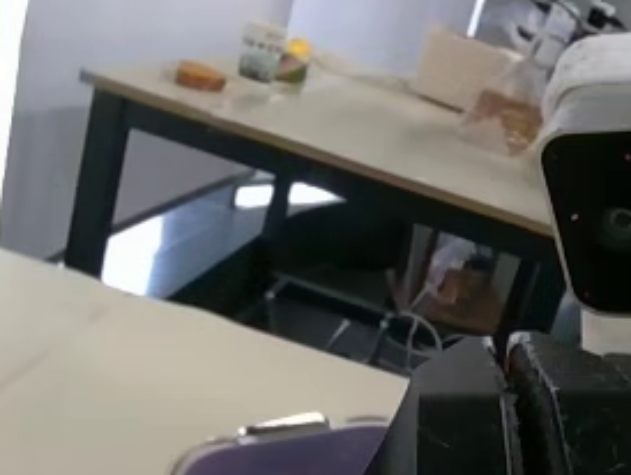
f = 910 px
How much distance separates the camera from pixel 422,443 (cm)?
6.9 centimetres.
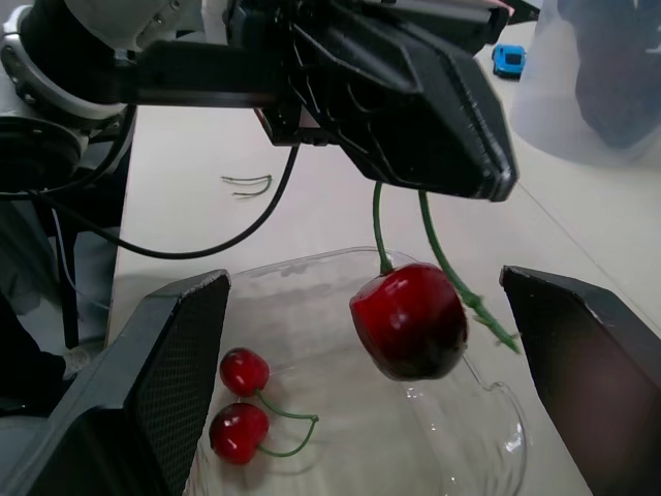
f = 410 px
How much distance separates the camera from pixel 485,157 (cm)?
6.5 centimetres.
